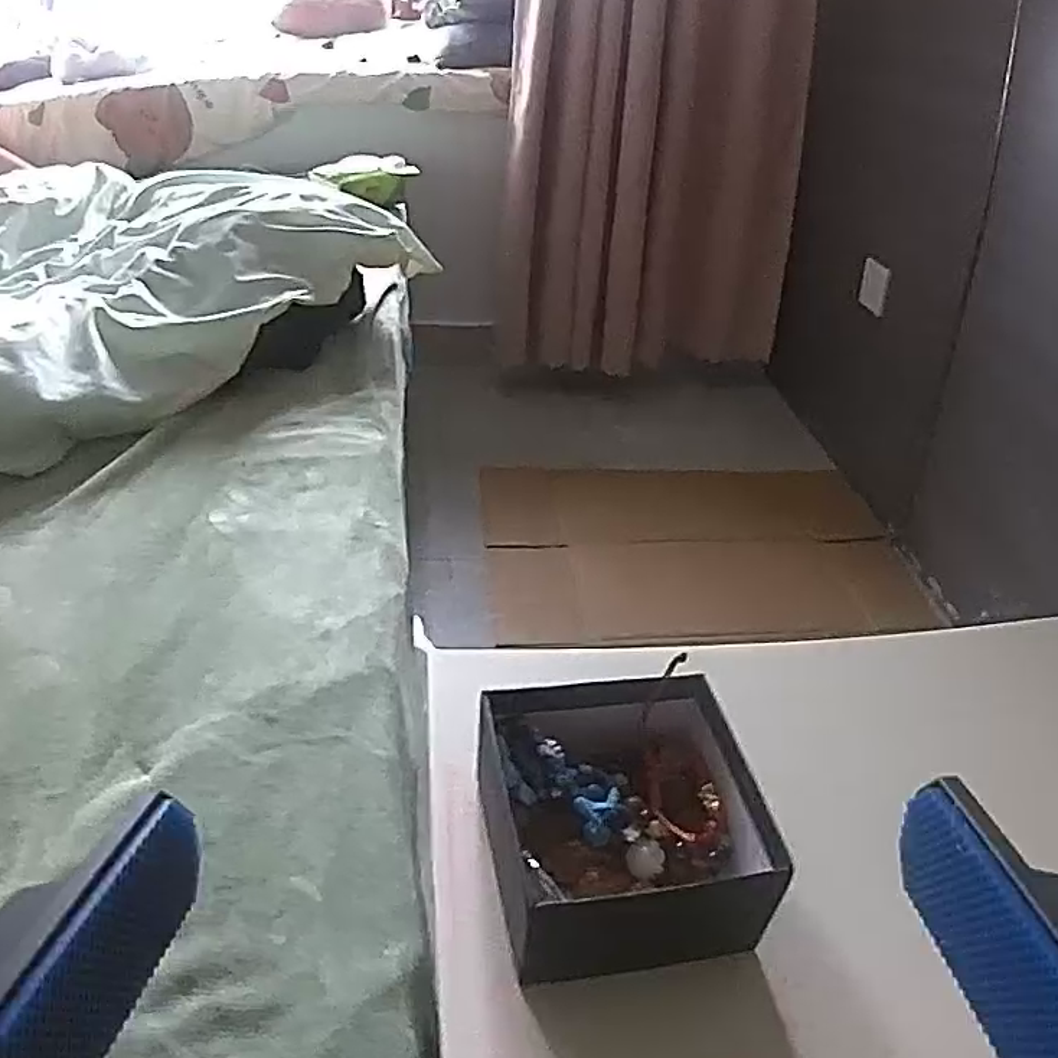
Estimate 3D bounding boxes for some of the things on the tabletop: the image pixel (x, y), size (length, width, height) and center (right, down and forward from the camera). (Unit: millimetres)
- black box: [552, 940]; [128, 123, 57]; [42, 130, 365] mm

